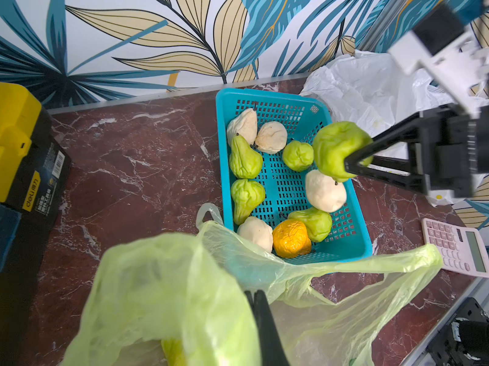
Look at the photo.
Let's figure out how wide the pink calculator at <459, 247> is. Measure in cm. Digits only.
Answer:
16.0
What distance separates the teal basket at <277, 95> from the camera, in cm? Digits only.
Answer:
46.5
